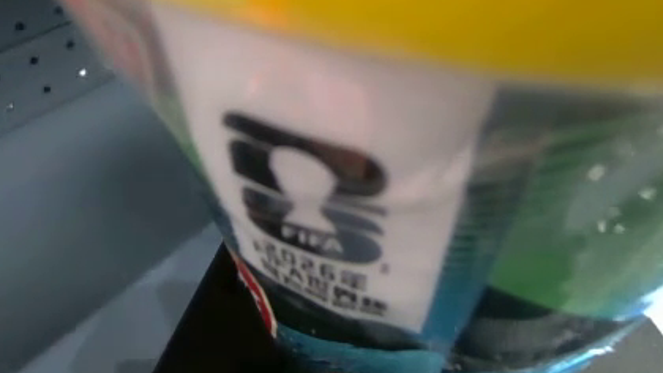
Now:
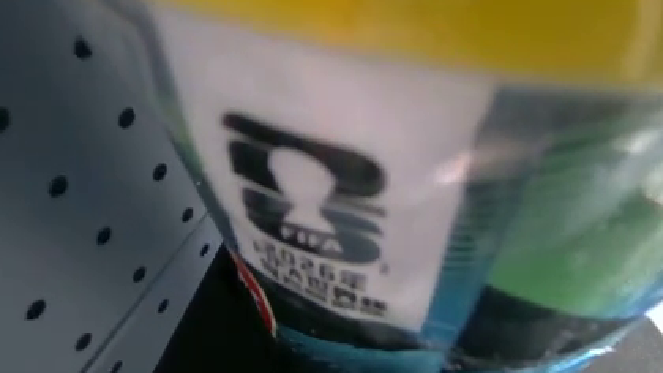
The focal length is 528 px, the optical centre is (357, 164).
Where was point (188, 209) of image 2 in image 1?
out of view
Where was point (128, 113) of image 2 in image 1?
out of view
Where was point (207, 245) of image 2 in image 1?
hidden
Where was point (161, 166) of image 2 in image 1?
out of view
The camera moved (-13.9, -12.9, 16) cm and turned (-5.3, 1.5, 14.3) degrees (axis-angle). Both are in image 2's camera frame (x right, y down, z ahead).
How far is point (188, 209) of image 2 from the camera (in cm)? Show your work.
Match in image 1: out of view, so can't triangulate
Estimated depth ~ 18.6 cm
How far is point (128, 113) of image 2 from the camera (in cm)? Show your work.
Match in image 1: out of view, so can't triangulate
Estimated depth ~ 14.2 cm
